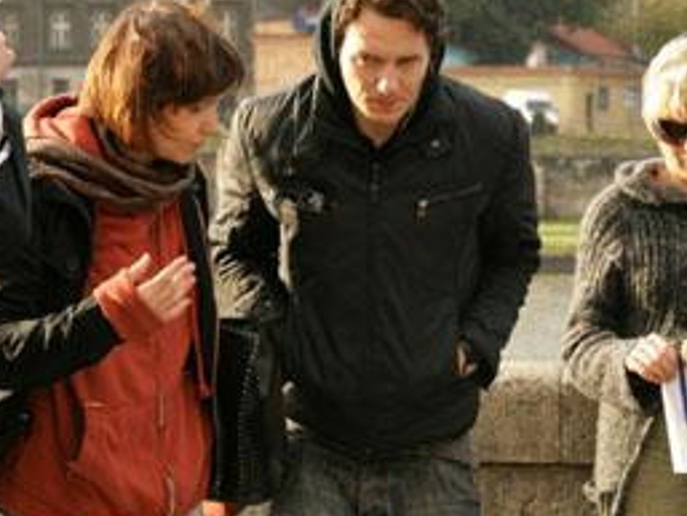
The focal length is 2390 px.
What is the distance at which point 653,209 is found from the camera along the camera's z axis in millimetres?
4097

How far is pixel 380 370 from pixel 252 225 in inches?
14.0

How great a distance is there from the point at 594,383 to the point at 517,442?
0.52 meters

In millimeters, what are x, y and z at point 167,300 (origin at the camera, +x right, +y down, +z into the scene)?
(-253, 62, 3437)

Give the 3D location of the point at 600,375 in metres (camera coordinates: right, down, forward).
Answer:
(0.43, 0.20, 4.03)

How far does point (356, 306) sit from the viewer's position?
12.9 ft

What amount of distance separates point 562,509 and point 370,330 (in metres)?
0.84

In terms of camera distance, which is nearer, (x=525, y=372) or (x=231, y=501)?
(x=231, y=501)

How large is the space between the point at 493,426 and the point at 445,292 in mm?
627

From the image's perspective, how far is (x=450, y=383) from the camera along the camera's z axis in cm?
396

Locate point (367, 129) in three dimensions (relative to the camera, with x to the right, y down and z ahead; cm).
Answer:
(4, -21, 396)

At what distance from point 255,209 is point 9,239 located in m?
0.87

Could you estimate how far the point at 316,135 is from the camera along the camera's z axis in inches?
155

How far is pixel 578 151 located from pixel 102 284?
6622 centimetres

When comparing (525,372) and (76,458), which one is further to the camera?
(525,372)

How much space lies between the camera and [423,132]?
3.97 metres

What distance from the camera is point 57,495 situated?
3638 mm

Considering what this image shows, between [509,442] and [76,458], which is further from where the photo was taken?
[509,442]

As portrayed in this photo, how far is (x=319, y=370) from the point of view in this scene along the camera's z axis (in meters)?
3.94

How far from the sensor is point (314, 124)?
3.94m

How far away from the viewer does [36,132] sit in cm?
371
